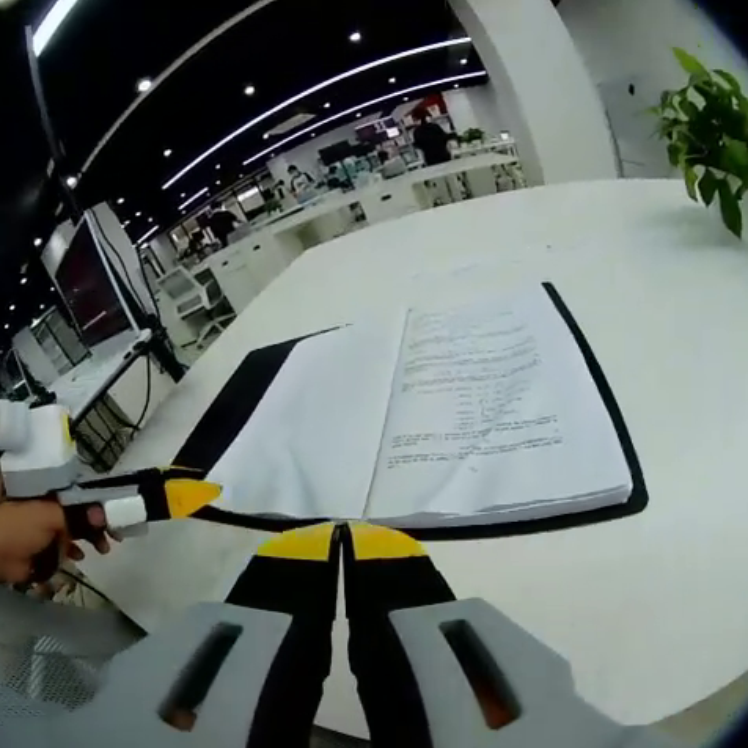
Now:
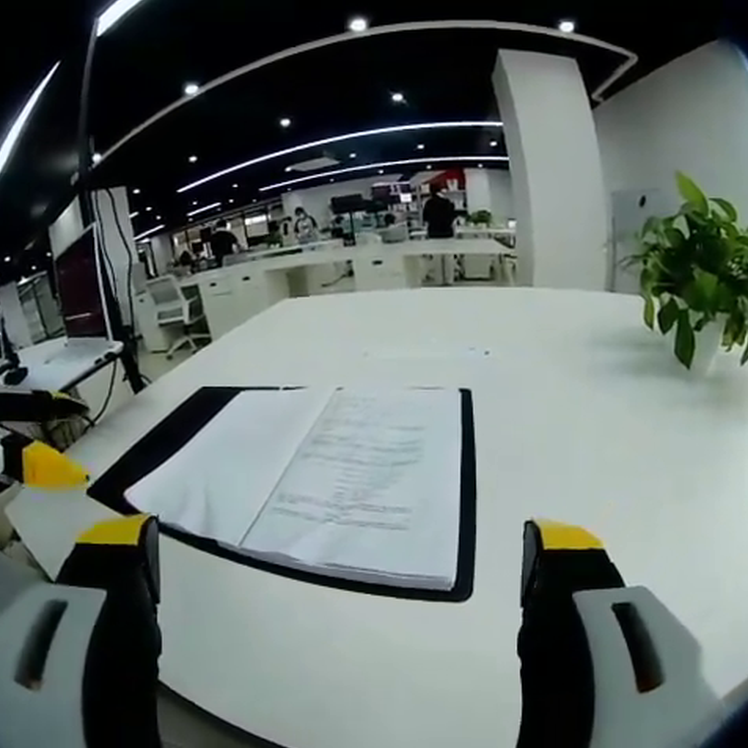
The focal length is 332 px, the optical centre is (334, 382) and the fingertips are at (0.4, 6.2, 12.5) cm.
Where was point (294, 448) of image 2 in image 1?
[389, 383]
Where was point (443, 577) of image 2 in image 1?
[622, 486]
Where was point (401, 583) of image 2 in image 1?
[581, 507]
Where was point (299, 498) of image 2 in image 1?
[419, 438]
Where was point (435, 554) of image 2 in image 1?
[605, 461]
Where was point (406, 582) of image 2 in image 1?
[586, 503]
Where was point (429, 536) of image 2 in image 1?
[590, 442]
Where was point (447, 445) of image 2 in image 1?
[559, 338]
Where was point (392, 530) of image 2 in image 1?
[545, 446]
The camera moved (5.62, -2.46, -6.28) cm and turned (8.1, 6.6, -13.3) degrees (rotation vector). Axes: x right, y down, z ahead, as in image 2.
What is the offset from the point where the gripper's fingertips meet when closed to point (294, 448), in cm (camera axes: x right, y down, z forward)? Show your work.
In image 1: (389, 383)
Lens distortion: small
Without the rotation = (389, 383) rotated by (-8.1, -6.6, 13.3) degrees = (344, 438)
Disparity in x = 344 - 294 = 50 px
Pixels from centre = 344 - 334 = 10 px
Depth = (focal length × move right - pixels from centre × move ahead) / disparity = (332 × 5.62 - 10 × (-6.28)) / 50 = (1865.84 - (-62.8)) / 50 = 1928.64 / 50 = 38.6 cm
Right of the camera = (x - centre x) × depth / focal length = (294 - 334) × 38.6 / 332 = -4.7 cm
Down from the camera = (y - centre y) × depth / focal length = (448 - 382) × 38.6 / 332 = 7.7 cm
From the fingertips = (right, down, depth) - fingertips = (-4.7, 7.7, 38.6) - (0.4, 6.2, 12.5) = (-5.1, 1.5, 26.1) cm
Would closing now pinch that exact spot? no
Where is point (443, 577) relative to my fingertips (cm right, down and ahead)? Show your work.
In image 1: (622, 486)
Lens distortion: too large to triangulate
Estimated depth ≈ 20.4 cm
Right of the camera ≈ 8.1 cm
Down from the camera ≈ 14.3 cm
From the fingertips = (right, down, depth) - fingertips = (8.1, 14.3, 20.4) - (0.4, 6.2, 12.5) = (7.7, 8.1, 7.9) cm
Would closing now pinch that exact spot? no
